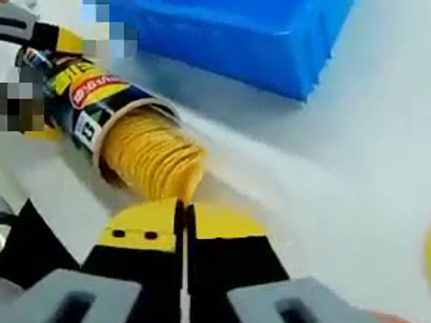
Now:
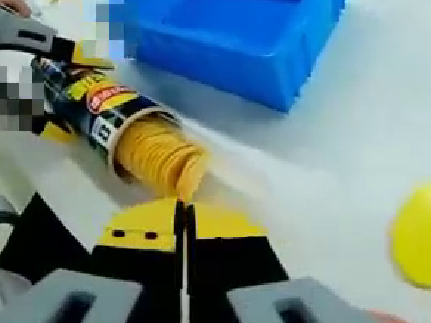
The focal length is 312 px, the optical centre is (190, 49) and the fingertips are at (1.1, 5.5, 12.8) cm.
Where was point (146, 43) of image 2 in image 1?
[141, 25]
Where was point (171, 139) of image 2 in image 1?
[167, 137]
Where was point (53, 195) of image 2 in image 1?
[42, 200]
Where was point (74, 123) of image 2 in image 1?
[59, 120]
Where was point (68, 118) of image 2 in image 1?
[54, 115]
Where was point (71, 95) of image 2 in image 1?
[54, 87]
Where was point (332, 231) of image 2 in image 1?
[357, 239]
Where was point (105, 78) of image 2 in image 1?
[93, 67]
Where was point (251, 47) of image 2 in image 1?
[262, 25]
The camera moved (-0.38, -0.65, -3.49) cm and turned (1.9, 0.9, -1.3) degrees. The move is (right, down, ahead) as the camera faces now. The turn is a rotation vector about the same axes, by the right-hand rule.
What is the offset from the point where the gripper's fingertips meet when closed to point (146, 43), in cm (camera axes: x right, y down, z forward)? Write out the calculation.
Same point in image 1: (141, 25)
Lens distortion: small
With the camera's turn undone = (141, 25) rotated by (-1.9, -0.9, 1.3) degrees = (137, 34)
Shift in x = 137 - 146 = -9 px, too small to triangulate
Depth by eye: about 30.7 cm
Right of the camera = (x - centre x) * depth / focal length = (146 - 190) * 30.7 / 312 = -4.3 cm
Down from the camera = (y - centre y) * depth / focal length = (43 - 49) * 30.7 / 312 = -0.6 cm
Offset = (right, down, depth) - fingertips = (-4.3, -0.6, 30.7) - (1.1, 5.5, 12.8) = (-5.4, -6.1, 17.9) cm
Is that point where the fingertips would close? no
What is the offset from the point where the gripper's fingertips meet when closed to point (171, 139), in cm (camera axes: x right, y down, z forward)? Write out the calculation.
Same point in image 1: (167, 137)
Lens distortion: small
With the camera's turn undone = (167, 137) rotated by (-1.9, -0.9, 1.3) degrees = (160, 148)
Shift in x = 160 - 171 = -11 px
Pixels from centre = 160 - 190 = -30 px
Depth = (focal length * move right - pixels from centre * move ahead) / shift = (312 * (-0.38) - (-30) * (-3.49)) / (-11) = (-118.56 - 104.7) / (-11) = -223.26 / (-11) = 20.3 cm
Right of the camera: about -1.3 cm
Down from the camera: about 6.1 cm
Offset = (right, down, depth) - fingertips = (-1.3, 6.1, 20.3) - (1.1, 5.5, 12.8) = (-2.4, 0.6, 7.5) cm
Is that point where the fingertips would close? no
